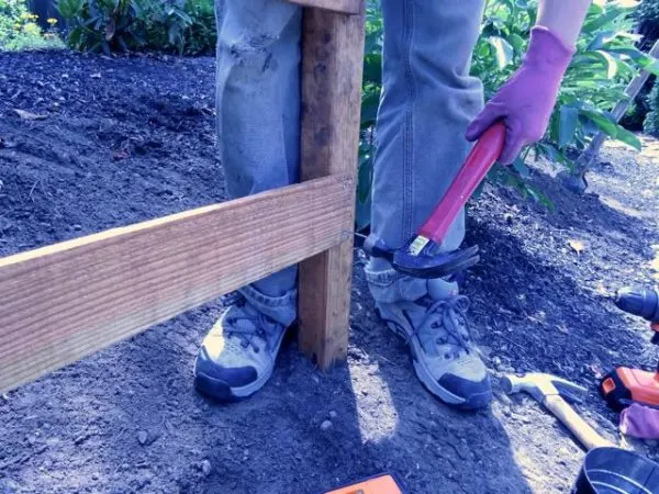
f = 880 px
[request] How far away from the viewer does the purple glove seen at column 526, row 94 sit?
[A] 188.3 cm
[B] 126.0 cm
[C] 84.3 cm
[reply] B
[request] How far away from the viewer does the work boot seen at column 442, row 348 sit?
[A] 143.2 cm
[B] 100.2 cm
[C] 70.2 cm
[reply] A
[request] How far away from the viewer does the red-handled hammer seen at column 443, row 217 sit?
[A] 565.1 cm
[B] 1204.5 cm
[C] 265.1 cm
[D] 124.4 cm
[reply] D
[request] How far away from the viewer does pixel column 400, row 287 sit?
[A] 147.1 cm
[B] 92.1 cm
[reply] A
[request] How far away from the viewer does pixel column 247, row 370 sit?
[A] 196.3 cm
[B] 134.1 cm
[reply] B
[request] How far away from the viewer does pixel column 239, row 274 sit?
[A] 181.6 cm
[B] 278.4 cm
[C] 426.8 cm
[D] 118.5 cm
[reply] D
